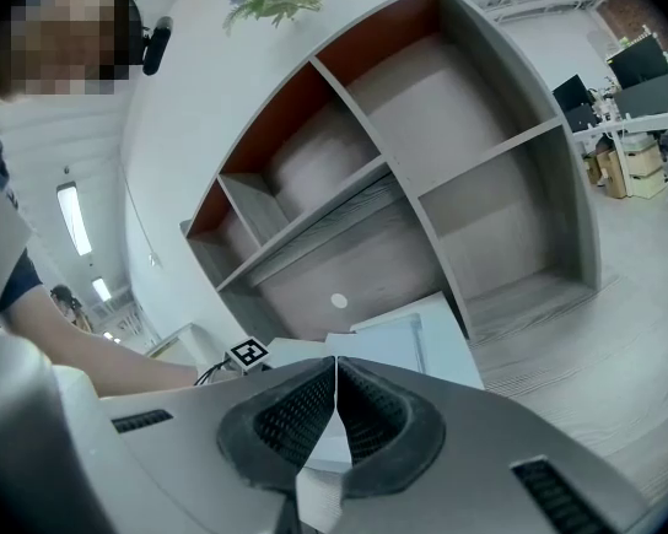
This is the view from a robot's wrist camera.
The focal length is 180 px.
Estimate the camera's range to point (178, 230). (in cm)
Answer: 81.4
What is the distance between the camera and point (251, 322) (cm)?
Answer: 60.7
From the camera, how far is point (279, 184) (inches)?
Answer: 18.0
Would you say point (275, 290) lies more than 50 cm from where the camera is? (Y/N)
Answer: Y
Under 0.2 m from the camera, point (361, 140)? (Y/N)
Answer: N
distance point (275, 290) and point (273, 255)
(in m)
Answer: 0.135
